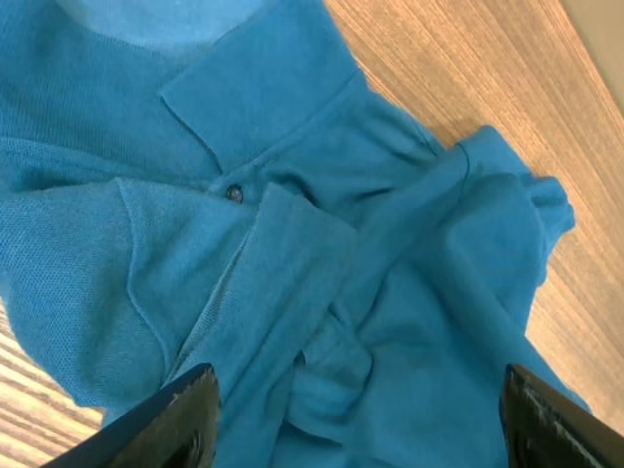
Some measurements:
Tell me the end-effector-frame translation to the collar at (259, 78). Left: 6.3 cm; up: 4.5 cm; forward: 20.4 cm
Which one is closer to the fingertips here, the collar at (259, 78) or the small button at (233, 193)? The small button
